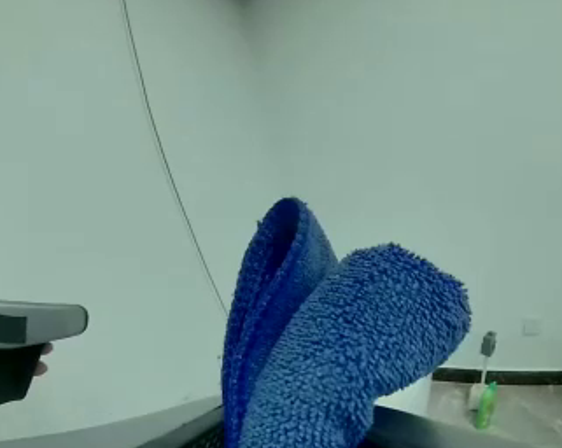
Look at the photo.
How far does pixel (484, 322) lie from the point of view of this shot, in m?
1.105
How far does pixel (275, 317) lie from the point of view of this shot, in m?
0.076
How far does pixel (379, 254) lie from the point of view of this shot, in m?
0.081
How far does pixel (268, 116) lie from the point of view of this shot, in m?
1.588
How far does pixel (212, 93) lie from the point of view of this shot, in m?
1.209
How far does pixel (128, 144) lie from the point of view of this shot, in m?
0.828
